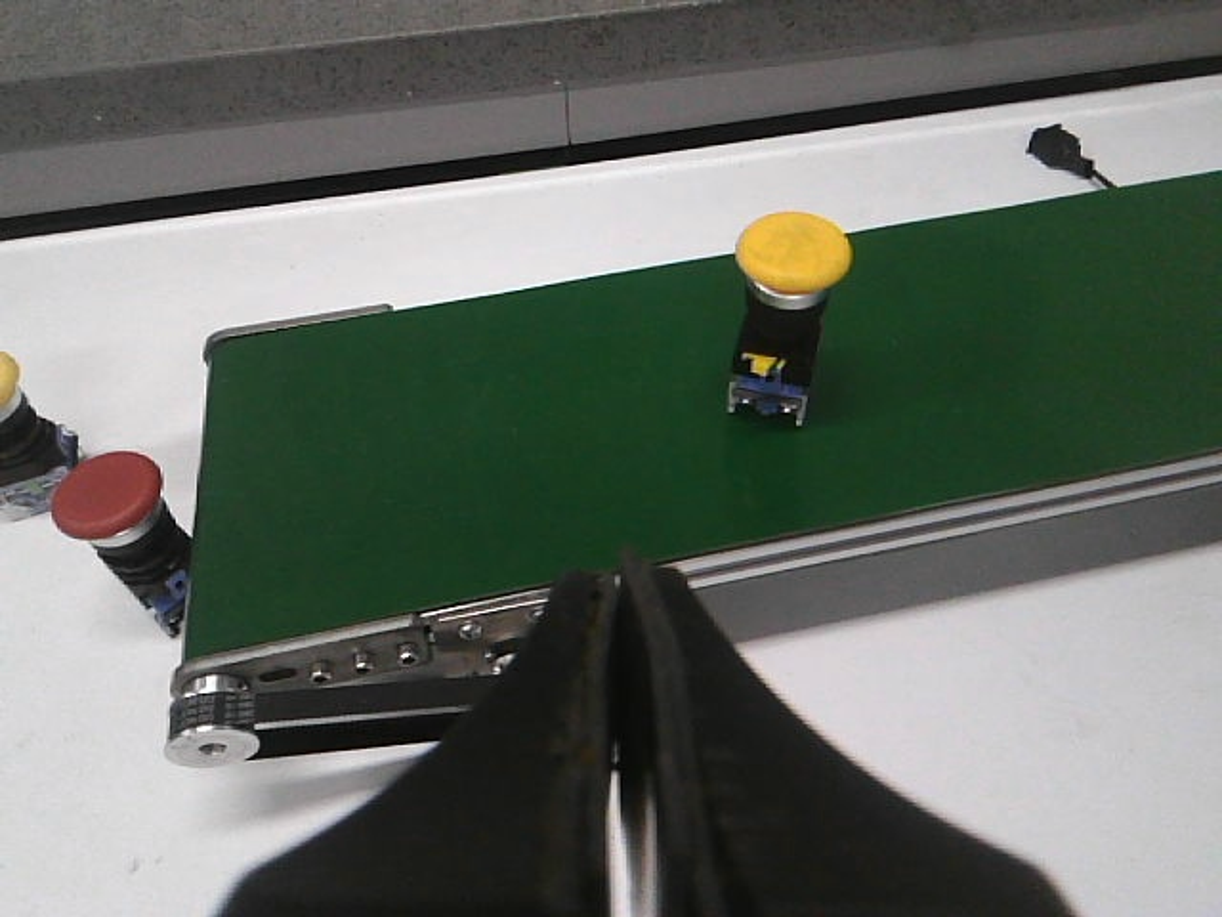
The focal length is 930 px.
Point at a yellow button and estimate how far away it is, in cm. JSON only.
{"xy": [795, 253], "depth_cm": 30.5}
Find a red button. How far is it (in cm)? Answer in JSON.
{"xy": [107, 495], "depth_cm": 34.2}
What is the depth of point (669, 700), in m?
0.085
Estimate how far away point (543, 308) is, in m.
0.405
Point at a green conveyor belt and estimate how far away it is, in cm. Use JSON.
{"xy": [413, 459], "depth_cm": 35.4}
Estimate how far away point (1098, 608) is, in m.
0.380
